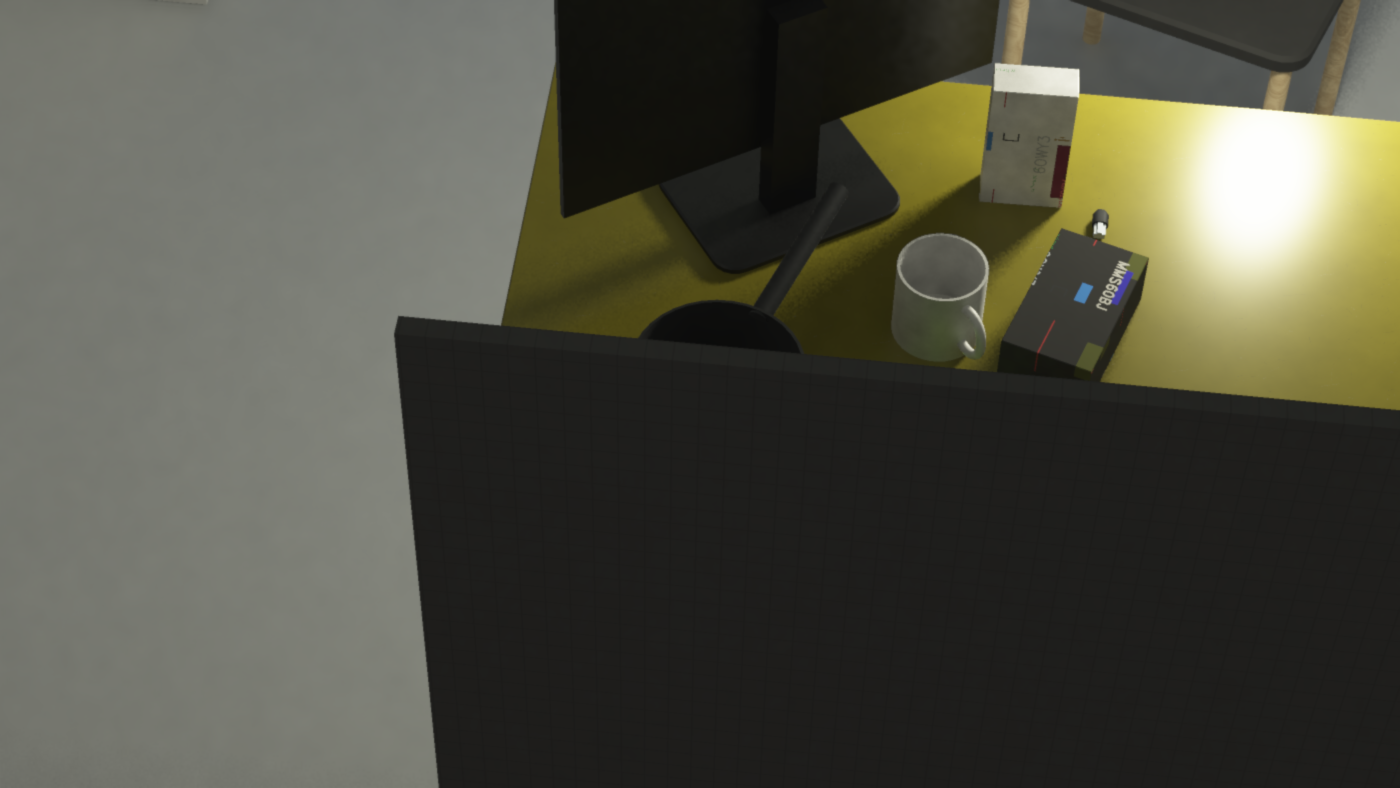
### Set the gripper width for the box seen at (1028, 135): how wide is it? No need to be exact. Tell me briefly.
Approximately 0.1 meters.

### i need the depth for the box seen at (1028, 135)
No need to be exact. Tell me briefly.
3.0 meters.

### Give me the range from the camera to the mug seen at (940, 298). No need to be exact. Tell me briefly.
The depth is 3.0 meters.

